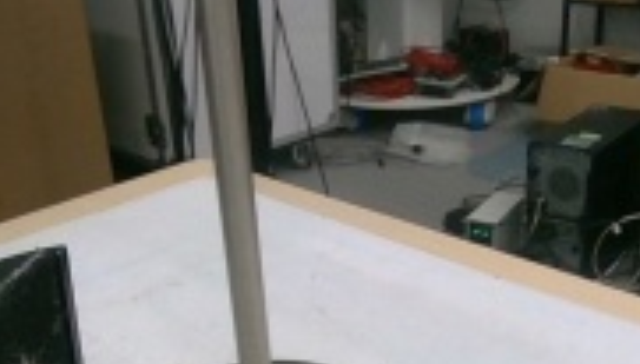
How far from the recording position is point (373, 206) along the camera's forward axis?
2533mm

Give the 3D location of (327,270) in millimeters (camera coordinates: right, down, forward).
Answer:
(7, 75, 643)

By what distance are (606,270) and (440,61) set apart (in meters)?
1.618

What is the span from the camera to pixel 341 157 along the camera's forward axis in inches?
118.32

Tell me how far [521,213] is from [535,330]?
1.553m

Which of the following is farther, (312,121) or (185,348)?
(312,121)

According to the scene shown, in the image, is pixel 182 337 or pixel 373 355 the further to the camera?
pixel 182 337

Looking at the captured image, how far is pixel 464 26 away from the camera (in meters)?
3.908

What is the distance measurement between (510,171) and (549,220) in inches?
34.94

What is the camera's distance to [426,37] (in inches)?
138.82

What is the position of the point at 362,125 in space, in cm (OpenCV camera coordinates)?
(18.9, -24.1, 337.3)

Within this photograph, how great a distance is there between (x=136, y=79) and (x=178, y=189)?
1.904 m

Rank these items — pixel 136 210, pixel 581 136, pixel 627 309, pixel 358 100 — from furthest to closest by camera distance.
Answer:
1. pixel 358 100
2. pixel 581 136
3. pixel 136 210
4. pixel 627 309

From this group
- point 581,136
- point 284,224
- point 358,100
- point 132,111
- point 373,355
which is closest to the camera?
point 373,355

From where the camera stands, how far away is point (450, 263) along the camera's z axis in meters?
0.642

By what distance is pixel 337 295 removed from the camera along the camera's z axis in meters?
0.602

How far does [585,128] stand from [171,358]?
5.283 ft

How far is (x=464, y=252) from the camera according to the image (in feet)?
2.165

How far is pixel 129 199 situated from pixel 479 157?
2.207 metres

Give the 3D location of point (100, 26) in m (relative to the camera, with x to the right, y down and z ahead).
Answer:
(-0.739, -0.523, 2.687)

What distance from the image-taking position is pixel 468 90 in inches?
128.39

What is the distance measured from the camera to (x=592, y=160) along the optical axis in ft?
5.846

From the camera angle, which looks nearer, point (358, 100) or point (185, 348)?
point (185, 348)
